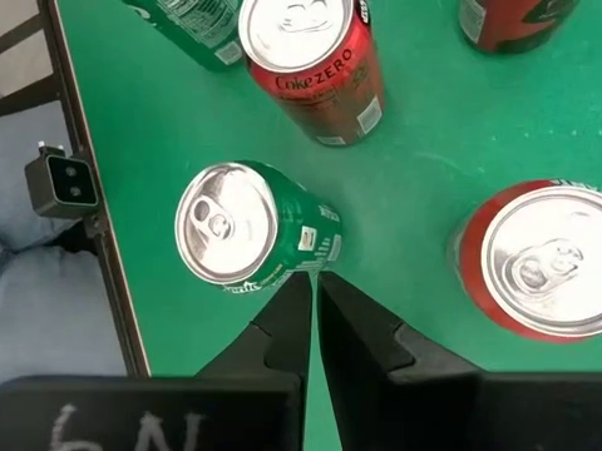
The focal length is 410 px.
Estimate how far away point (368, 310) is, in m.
0.080
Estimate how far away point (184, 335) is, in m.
0.333
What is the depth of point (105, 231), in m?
0.362
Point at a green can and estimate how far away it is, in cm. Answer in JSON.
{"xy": [252, 232], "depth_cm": 18.4}
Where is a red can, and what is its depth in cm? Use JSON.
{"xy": [552, 256], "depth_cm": 14.8}
